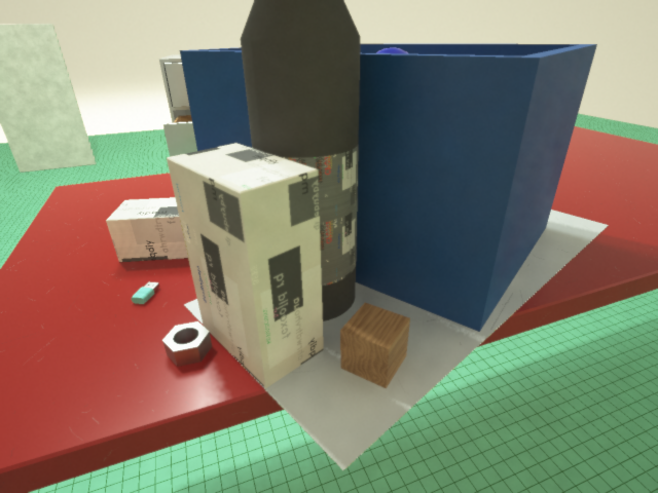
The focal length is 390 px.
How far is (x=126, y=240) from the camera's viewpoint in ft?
1.485

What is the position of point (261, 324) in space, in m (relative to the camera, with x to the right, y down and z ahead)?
(-0.046, 0.053, 0.268)

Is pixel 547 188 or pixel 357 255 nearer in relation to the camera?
pixel 357 255

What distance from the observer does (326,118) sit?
10.94 inches

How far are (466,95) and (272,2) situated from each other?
0.145m

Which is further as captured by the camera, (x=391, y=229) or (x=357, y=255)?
(x=357, y=255)

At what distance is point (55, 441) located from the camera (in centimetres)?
26.1

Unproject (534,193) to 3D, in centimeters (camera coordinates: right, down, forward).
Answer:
(19.4, -5.0, 36.9)

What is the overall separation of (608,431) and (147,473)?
1.173 metres

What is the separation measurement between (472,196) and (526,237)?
0.150m

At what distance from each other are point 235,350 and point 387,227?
17.2cm

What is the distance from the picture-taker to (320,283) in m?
0.296

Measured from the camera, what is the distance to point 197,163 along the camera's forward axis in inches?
10.58

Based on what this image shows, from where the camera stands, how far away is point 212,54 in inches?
16.43

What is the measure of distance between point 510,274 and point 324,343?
0.204m

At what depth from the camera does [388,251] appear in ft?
1.231

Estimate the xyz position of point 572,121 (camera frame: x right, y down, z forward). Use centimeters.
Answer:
(27.1, -13.9, 43.6)

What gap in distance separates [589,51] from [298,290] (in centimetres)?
38.0

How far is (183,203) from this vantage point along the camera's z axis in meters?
0.290

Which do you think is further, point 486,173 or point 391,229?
point 391,229

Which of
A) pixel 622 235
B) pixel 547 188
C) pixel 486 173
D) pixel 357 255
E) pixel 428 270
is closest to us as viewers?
pixel 486 173

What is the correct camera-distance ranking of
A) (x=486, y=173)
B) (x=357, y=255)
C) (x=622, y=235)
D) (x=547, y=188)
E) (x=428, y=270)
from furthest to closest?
(x=622, y=235), (x=547, y=188), (x=357, y=255), (x=428, y=270), (x=486, y=173)

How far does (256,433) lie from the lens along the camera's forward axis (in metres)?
1.034
